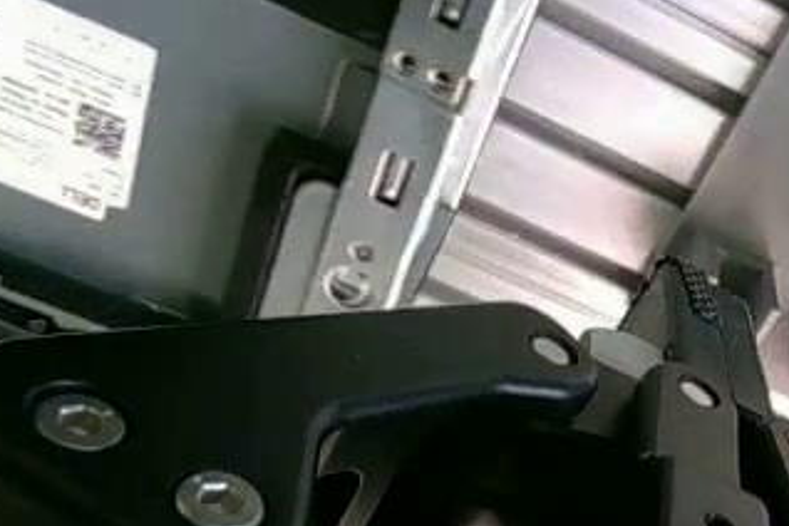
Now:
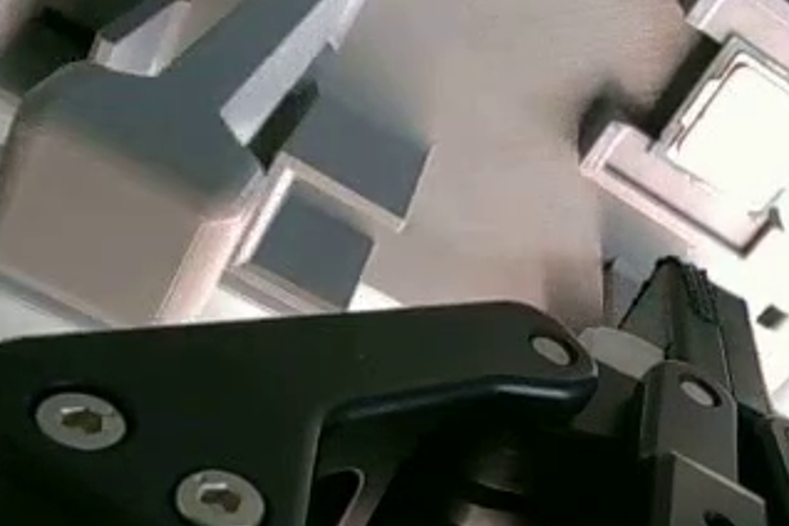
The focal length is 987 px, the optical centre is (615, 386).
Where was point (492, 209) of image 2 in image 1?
out of view
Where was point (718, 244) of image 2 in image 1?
out of view
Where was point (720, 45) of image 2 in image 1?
out of view
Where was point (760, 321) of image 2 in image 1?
out of view
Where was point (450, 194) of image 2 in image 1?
out of view
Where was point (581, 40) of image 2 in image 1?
out of view
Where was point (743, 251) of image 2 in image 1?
out of view
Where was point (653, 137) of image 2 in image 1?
out of view
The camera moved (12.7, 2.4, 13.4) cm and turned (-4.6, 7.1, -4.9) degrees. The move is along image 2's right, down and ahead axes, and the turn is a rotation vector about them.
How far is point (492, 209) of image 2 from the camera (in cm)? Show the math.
Match in image 1: out of view, so can't triangulate
Estimated depth ≈ 27.9 cm
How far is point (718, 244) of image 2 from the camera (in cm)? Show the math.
Match in image 1: out of view, so can't triangulate
Estimated depth ≈ 27.3 cm
